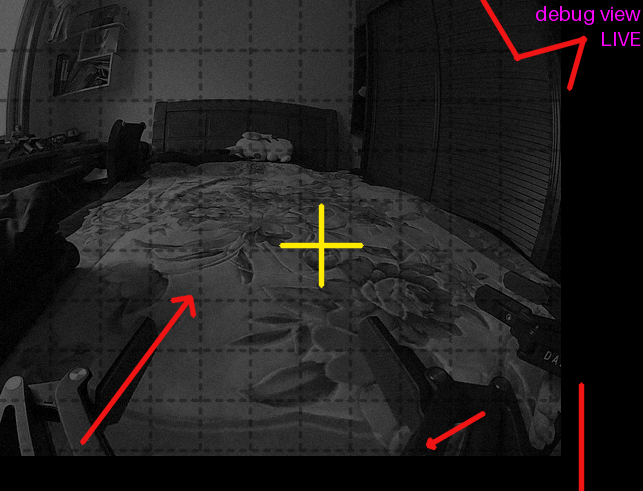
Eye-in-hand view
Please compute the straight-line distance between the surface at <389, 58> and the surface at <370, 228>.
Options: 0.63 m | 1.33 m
1.33 m
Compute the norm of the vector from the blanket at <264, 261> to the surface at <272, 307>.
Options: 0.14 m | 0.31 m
0.14 m
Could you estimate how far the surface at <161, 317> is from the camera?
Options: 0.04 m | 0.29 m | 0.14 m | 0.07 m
0.29 m
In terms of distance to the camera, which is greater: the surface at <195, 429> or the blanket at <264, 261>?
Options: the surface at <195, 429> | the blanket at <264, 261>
the blanket at <264, 261>
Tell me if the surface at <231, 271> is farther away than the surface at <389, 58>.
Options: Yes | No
No
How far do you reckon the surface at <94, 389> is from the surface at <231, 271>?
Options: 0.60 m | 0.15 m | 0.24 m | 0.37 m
0.37 m
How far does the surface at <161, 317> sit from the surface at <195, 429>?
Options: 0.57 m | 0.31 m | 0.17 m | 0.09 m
0.17 m
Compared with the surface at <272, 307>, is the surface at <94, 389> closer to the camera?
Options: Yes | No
Yes
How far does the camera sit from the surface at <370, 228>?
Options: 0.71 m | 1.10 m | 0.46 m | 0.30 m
0.71 m
